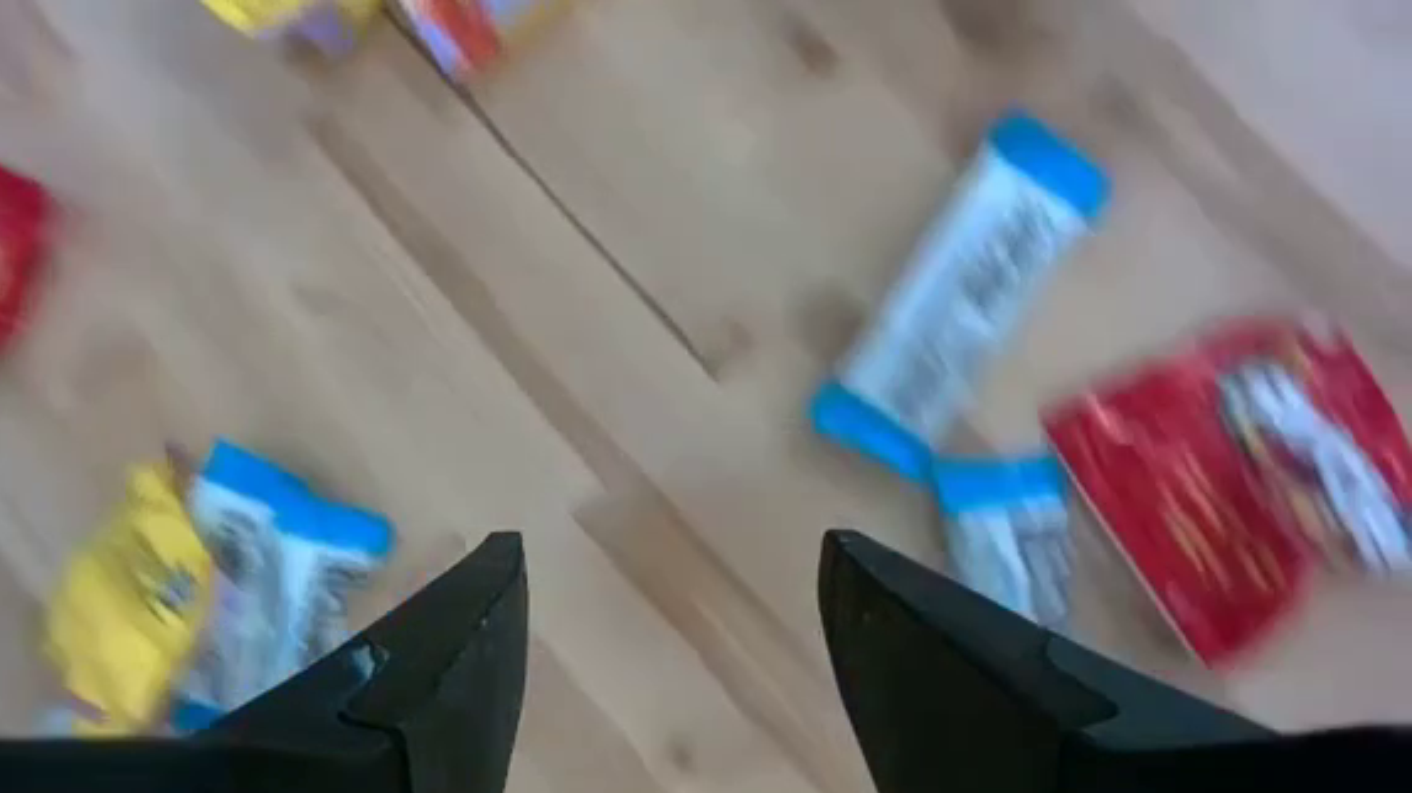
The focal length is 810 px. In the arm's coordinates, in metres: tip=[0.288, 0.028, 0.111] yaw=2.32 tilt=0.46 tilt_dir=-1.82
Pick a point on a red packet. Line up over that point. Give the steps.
Red packet: pixel (1201, 493)
Spot straight below the gripper: (771, 515)
Offset right in the image ~ 0.106 m
Offset up in the image ~ 0.007 m
Image right, in the arm's axes = (cos(yaw), sin(yaw)) = (cos(2.32), sin(2.32)) = (-0.681, 0.732)
Image up, in the arm's axes = (-sin(yaw), cos(yaw)) = (-0.732, -0.681)
Move = offset right * image right + offset up * image up = 0.106 * (-0.681, 0.732) + 0.007 * (-0.732, -0.681) = (-0.077, 0.073) m
New position = tip + move = (0.288, 0.028) + (-0.077, 0.073) = (0.211, 0.101) m
Length of the move = sqrt((-0.077)**2 + 0.073**2) = 0.106 m
Lined up to begin with (within 0.02 m)? 0.106 >= 0.02, so no
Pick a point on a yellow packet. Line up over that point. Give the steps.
Yellow packet: pixel (134, 602)
Spot straight below the gripper: (771, 515)
Offset right in the image ~ -0.177 m
Offset up in the image ~ -0.026 m
Image right, in the arm's axes = (cos(yaw), sin(yaw)) = (cos(2.32), sin(2.32)) = (-0.681, 0.732)
Image up, in the arm's axes = (-sin(yaw), cos(yaw)) = (-0.732, -0.681)
Move = offset right * image right + offset up * image up = -0.177 * (-0.681, 0.732) + (-0.026) * (-0.732, -0.681) = (0.140, -0.112) m
New position = tip + move = (0.288, 0.028) + (0.140, -0.112) = (0.428, -0.084) m
Length of the move = sqrt(0.140**2 + (-0.112)**2) = 0.179 m
Lined up to begin with (within 0.02 m)? 0.179 >= 0.02, so no
